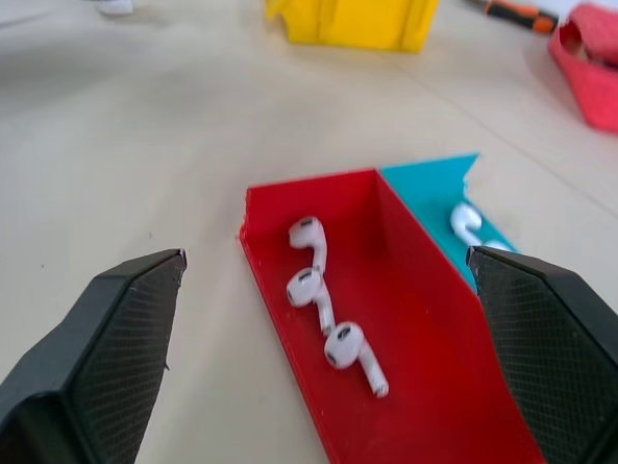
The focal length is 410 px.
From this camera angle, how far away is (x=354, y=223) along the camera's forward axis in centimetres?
24.3

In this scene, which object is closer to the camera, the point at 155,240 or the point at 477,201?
the point at 155,240

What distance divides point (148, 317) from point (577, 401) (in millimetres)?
75

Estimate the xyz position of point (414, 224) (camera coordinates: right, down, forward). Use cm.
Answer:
(5.4, -0.4, 21.2)

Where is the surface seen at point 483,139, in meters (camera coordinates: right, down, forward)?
(0.153, -0.082, 0.363)

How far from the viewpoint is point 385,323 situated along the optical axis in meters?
0.203

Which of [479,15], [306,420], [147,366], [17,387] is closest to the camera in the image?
[17,387]

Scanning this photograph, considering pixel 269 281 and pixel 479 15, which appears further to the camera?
pixel 479 15

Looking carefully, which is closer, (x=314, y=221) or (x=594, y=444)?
(x=594, y=444)

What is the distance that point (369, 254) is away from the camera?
23.6cm

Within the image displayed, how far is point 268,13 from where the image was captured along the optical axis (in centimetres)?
41.6

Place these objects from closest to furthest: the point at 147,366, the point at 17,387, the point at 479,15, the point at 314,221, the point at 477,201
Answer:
the point at 17,387 → the point at 147,366 → the point at 314,221 → the point at 477,201 → the point at 479,15

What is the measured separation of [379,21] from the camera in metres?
0.433

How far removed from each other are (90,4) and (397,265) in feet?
1.452

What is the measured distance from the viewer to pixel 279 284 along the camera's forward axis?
0.688 ft

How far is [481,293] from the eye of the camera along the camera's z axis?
0.097 metres

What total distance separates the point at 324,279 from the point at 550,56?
21.14 inches

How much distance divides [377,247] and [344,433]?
10.9 cm

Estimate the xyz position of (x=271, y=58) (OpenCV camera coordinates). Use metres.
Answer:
(-0.037, -0.173, 0.412)

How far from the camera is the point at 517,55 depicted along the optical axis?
1.766ft

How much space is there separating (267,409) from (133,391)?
0.110m

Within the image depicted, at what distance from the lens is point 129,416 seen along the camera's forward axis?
0.069m
